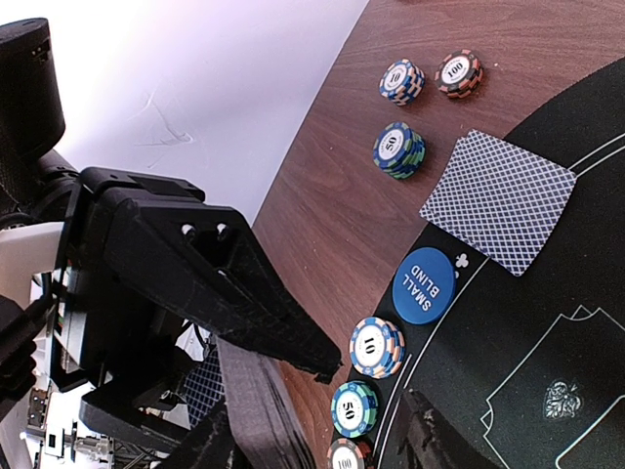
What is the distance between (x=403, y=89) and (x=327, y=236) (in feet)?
0.49

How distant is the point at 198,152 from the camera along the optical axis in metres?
0.48

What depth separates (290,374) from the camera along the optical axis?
29.9 cm

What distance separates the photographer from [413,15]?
0.30m

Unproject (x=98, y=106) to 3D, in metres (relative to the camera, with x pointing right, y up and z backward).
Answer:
(-0.320, 0.182, -0.388)

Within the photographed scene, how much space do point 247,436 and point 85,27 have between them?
1.687 feet

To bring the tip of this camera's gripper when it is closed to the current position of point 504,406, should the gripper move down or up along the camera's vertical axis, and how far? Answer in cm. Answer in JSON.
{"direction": "down", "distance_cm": 3.3}

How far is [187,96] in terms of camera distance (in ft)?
1.40

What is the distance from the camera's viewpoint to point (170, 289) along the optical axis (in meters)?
0.09

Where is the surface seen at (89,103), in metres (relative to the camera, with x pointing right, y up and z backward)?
(-0.331, 0.187, -0.378)

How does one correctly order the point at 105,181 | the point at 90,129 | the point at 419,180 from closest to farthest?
the point at 105,181 < the point at 419,180 < the point at 90,129

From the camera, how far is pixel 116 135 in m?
0.42

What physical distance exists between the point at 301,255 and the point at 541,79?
0.27m

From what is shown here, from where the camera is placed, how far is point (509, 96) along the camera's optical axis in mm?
182

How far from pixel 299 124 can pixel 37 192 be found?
415mm

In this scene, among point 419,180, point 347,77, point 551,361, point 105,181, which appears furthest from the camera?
point 347,77

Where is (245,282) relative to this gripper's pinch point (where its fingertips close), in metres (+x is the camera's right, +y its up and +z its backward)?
(-0.029, 0.035, -0.032)

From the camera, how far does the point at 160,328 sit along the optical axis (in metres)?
0.14

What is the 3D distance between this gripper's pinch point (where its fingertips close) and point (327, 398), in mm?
174

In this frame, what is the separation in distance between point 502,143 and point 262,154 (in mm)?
390

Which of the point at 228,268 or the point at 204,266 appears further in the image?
the point at 228,268

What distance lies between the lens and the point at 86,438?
7.181 feet

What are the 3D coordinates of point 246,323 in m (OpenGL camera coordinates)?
(-0.020, -0.026, -0.089)

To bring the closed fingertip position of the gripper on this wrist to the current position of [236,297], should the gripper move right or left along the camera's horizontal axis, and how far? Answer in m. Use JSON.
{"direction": "left", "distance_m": 0.025}

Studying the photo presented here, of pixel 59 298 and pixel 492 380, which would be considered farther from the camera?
pixel 492 380

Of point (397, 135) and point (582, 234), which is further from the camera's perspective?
point (397, 135)

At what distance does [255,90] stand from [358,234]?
300 millimetres
